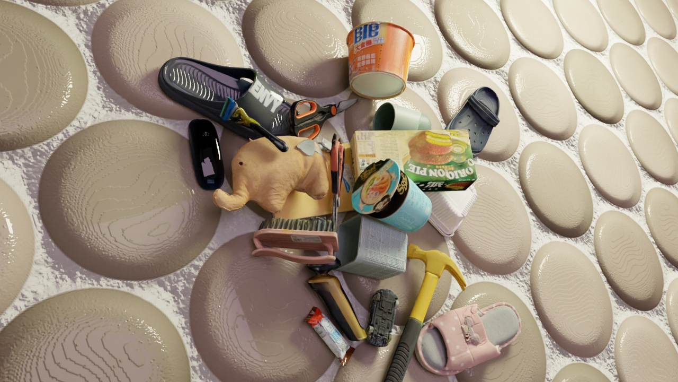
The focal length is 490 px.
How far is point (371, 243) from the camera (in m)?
0.851
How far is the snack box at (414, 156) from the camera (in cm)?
97.2
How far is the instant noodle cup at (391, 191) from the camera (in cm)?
88.0
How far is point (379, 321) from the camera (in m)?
0.869
